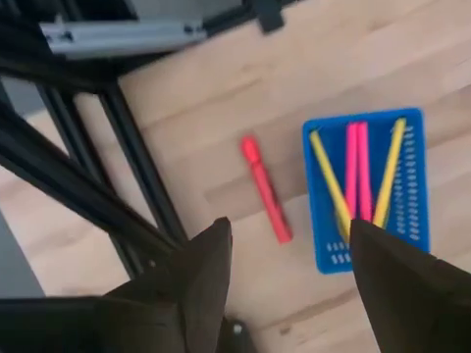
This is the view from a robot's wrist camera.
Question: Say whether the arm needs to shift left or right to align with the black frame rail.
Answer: Left, that's it.

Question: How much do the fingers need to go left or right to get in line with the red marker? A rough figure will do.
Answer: 7 mm to the left to line up with the red marker.

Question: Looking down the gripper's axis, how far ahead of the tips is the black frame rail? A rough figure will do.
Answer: Roughly 223 mm.

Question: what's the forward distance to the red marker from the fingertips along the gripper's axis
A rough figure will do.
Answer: Roughly 221 mm ahead of the tips.

